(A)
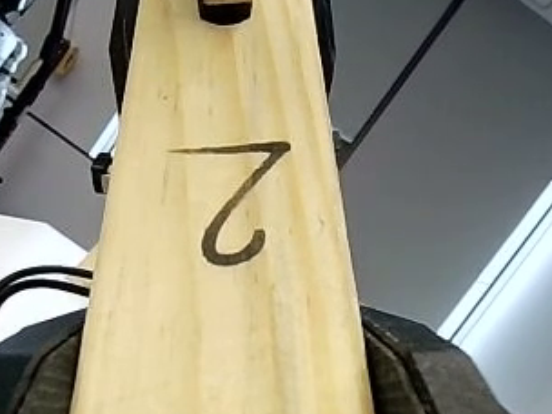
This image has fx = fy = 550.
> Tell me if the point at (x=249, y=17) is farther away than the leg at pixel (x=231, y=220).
yes
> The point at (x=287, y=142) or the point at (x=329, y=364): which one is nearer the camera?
the point at (x=329, y=364)
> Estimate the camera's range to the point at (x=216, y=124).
10.7 cm
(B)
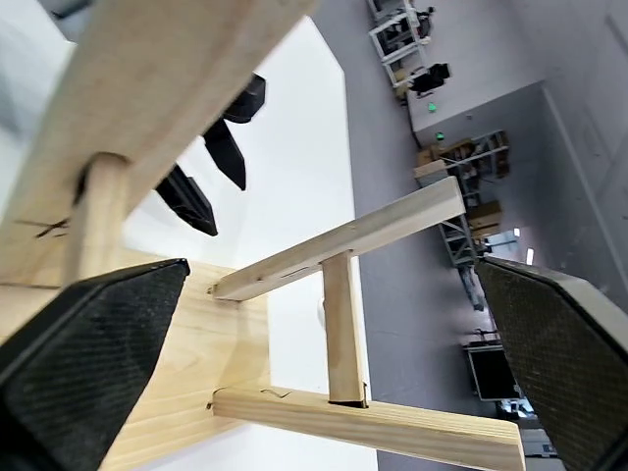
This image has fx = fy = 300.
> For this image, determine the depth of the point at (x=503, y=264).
8.4 cm
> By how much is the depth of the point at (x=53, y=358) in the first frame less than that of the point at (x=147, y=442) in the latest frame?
14.2 cm
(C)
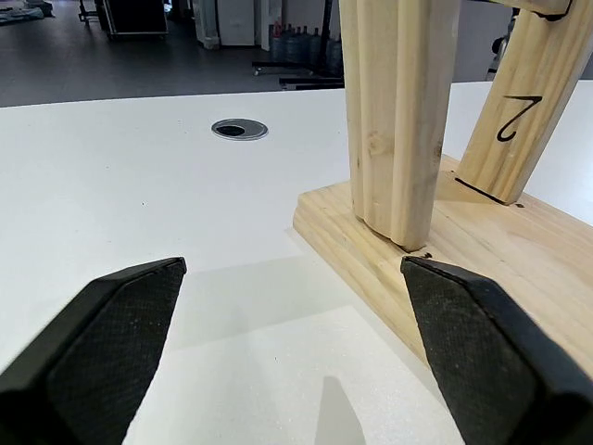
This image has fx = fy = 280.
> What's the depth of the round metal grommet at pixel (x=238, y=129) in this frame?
31.4 cm
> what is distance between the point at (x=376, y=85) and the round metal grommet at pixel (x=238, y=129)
22.5 cm
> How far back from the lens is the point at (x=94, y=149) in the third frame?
25.7 cm
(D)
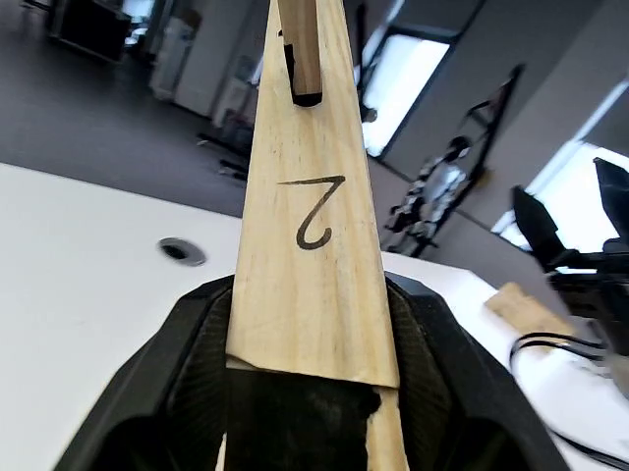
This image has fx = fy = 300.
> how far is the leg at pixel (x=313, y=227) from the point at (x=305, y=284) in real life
2.0 cm
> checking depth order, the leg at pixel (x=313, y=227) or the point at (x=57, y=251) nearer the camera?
the leg at pixel (x=313, y=227)
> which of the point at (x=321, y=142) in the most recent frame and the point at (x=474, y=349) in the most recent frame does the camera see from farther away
the point at (x=321, y=142) in the most recent frame
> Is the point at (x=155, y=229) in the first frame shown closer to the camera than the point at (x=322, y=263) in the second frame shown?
yes
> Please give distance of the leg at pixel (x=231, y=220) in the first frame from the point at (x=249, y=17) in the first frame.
5.3 cm
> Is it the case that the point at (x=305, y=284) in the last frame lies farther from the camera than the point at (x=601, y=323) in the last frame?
no
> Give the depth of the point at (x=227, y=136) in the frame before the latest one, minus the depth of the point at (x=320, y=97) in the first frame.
18.4 cm
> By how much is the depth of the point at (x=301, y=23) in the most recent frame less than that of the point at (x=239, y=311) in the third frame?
4.3 cm
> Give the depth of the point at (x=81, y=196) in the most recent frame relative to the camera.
36.0 cm
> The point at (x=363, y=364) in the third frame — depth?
13.3 cm
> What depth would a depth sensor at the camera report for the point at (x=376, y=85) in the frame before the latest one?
12.1 cm
